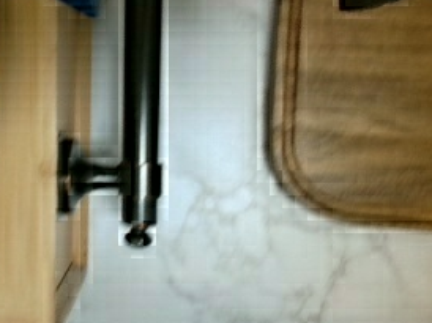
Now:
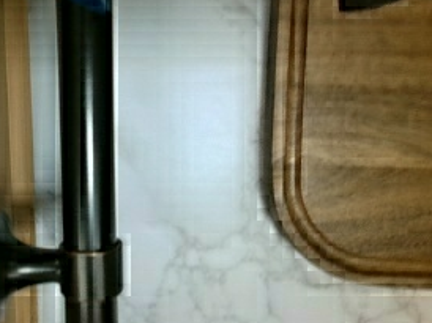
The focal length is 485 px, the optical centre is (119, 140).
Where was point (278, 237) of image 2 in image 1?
[277, 188]
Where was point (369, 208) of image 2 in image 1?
[347, 165]
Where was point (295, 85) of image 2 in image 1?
[291, 71]
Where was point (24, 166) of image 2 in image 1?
[86, 125]
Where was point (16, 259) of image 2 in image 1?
[92, 169]
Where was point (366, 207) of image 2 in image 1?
[344, 164]
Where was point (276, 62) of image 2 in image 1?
[277, 53]
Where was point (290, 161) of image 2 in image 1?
[287, 128]
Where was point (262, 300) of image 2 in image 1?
[264, 239]
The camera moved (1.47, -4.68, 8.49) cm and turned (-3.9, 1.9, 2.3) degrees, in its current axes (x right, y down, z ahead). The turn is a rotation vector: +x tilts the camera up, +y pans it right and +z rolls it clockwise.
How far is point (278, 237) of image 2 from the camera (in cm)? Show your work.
Same point in image 1: (277, 188)
Lens distortion: small
Without the rotation = (277, 188) rotated by (3.9, -1.9, -2.3) degrees = (260, 149)
Shift in y = 149 - 237 = -88 px
Pixels from centre = 149 - 140 = 9 px
Depth = (focal length * move down - pixels from centre * move ahead) / shift = (485 * (-4.68) - 9 * 8.49) / (-88) = (-2269.8 - 76.41) / (-88) = -2346.21 / (-88) = 26.7 cm
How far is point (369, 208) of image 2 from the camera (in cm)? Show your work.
Same point in image 1: (347, 165)
Lens distortion: small
Without the rotation = (347, 165) rotated by (3.9, -1.9, -2.3) degrees = (328, 123)
Shift in y = 123 - 208 = -85 px
Pixels from centre = 123 - 140 = -17 px
Depth = (focal length * move down - pixels from centre * move ahead) / shift = (485 * (-4.68) - (-17) * 8.49) / (-85) = (-2269.8 - (-144.33)) / (-85) = -2125.47 / (-85) = 25.0 cm
